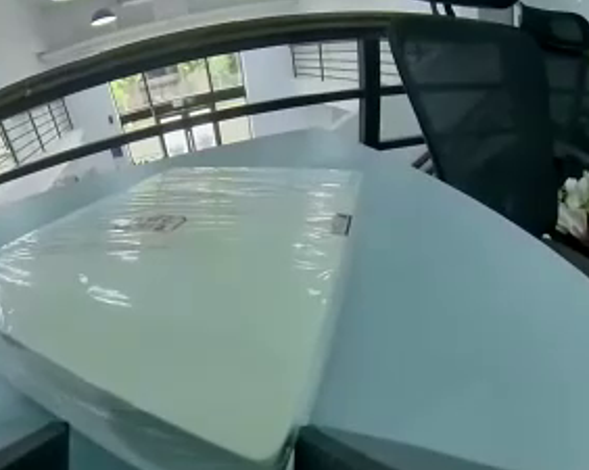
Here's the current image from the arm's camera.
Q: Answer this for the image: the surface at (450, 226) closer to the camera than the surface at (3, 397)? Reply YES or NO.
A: NO
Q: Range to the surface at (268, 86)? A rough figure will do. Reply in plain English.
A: Estimated at 737 cm.
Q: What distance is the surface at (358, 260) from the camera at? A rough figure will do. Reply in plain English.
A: It's about 32 cm away.
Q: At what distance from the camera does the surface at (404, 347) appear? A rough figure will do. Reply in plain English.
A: Roughly 23 cm.
